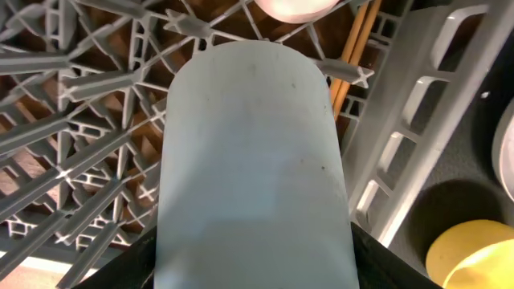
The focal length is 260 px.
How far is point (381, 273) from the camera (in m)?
0.074
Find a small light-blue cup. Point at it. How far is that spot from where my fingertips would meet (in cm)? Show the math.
Where the fingertips would meet: pixel (254, 237), depth ≈ 9.5 cm
Small light-blue cup: pixel (257, 160), depth ≈ 6.8 cm
Ahead = object depth − fingertip depth = 6.8 − 9.5 = -2.7 cm
Right of the fingertips ≈ 0.1 cm
Down from the fingertips ≈ -3.0 cm
Total distance = √(ahead² + right² + down²) = √((-2.7)² + 0.1² + (-3.0)²) = 4.0 cm
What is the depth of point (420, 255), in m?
0.304
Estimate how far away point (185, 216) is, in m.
0.066
